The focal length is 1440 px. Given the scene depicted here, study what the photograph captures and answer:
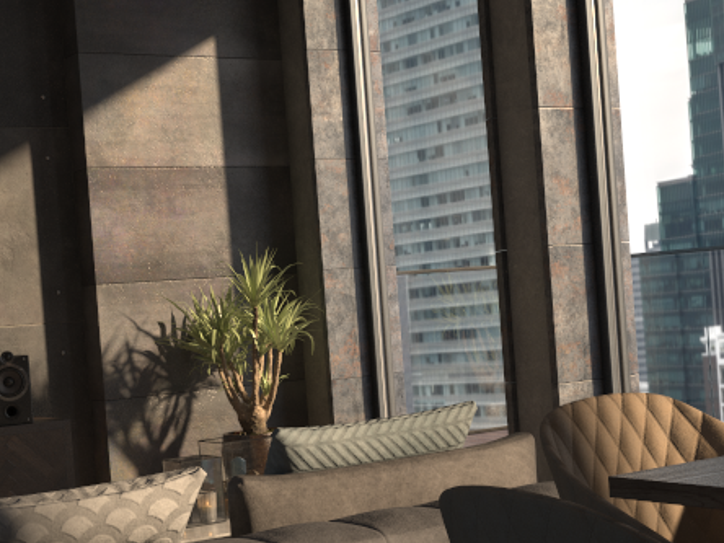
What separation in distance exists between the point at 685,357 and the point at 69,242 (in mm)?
3374

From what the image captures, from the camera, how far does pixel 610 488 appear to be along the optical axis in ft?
6.40

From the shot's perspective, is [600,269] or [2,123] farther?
[2,123]

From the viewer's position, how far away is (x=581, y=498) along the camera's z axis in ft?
7.27

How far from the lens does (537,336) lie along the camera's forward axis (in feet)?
20.9

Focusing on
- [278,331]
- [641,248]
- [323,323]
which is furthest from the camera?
[323,323]

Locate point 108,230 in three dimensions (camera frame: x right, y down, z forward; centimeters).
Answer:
(-131, -21, 754)

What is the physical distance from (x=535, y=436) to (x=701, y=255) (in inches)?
45.3

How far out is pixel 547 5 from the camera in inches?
247

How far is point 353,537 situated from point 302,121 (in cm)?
540

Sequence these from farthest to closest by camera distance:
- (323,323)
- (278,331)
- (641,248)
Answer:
(323,323) → (278,331) → (641,248)

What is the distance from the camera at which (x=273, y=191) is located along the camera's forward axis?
807 cm

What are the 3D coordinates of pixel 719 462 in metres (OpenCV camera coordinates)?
(0.51, 0.27, 2.01)

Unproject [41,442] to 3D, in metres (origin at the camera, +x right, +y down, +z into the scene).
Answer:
(-1.53, 0.82, 6.95)

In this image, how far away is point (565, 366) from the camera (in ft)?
20.4

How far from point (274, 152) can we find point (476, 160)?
145 cm

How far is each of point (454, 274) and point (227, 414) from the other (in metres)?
1.52

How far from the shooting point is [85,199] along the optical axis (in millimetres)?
7541

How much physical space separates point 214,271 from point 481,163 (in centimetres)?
167

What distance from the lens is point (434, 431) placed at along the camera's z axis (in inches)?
127

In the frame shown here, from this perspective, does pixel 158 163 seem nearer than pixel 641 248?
No

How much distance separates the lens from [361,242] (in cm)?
798

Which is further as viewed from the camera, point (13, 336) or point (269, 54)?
point (269, 54)
